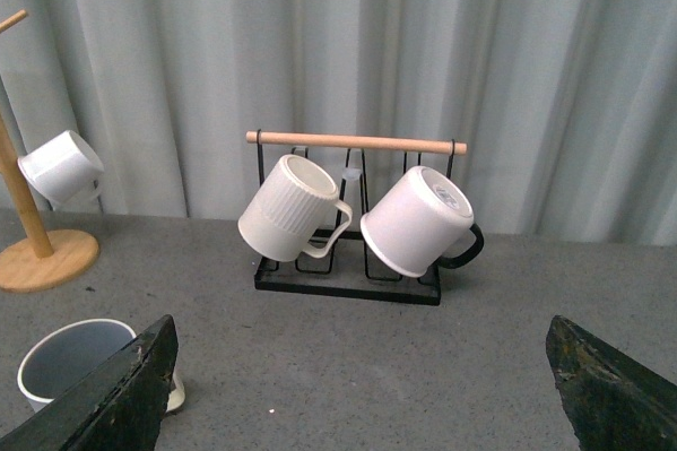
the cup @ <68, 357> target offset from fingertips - Left 21.3 centimeters; down 20.9 centimeters; forward 18.7 centimeters
